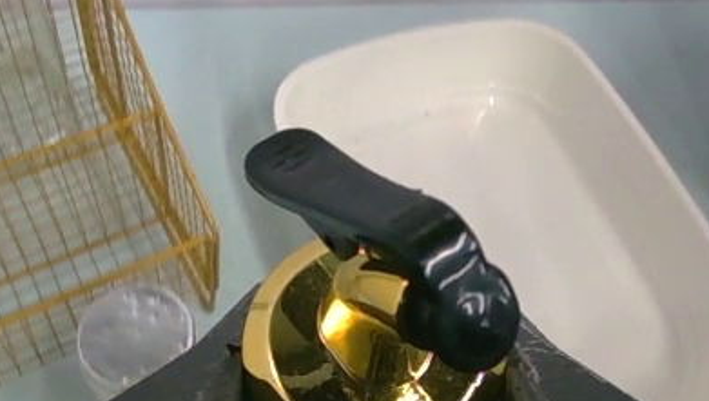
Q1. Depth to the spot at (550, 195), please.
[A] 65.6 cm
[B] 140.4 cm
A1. A

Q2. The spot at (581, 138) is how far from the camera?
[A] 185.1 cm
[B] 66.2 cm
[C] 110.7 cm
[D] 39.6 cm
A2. B

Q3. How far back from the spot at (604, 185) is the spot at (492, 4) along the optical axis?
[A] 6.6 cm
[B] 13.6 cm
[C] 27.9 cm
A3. B

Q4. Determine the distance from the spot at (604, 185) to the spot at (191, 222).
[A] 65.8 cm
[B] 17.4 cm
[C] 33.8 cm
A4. C

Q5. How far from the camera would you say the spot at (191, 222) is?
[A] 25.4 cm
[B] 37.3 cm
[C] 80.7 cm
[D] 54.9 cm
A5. D

